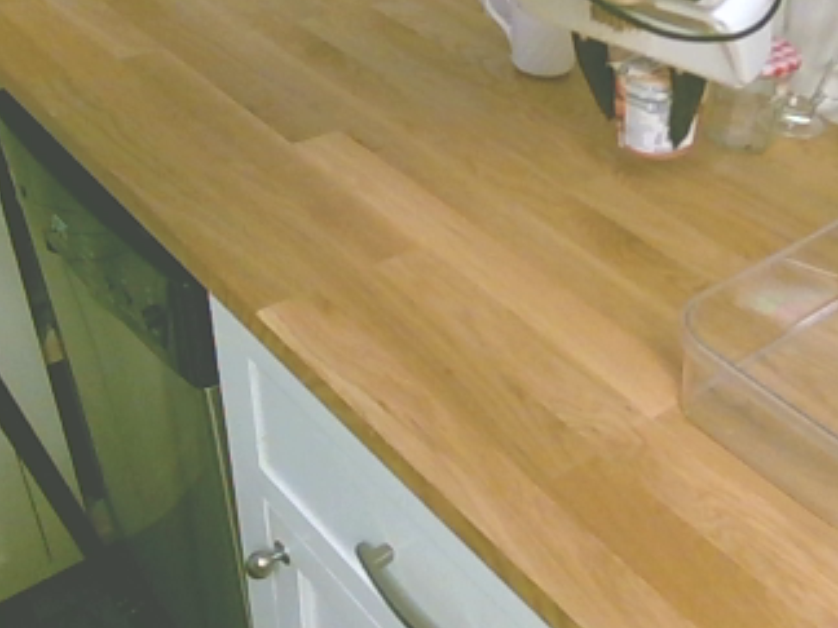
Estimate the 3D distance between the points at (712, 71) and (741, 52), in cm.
3.7
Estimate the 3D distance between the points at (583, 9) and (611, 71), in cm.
7.8
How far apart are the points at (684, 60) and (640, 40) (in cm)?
3.6
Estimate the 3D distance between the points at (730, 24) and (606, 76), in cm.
16.3
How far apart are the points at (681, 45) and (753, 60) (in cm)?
5.2
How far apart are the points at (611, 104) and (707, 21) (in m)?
0.162
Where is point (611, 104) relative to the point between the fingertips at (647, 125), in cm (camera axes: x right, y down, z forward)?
-2.9, -1.6, -0.2
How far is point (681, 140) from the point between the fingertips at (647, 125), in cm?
4.2
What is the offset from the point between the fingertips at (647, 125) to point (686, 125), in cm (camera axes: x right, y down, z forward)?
2.6, 0.7, -4.1
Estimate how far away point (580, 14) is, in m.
0.729
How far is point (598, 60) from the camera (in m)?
0.770
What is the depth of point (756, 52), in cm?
67.1
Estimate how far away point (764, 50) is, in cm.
67.8
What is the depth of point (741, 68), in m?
0.672
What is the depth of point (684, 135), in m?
0.786
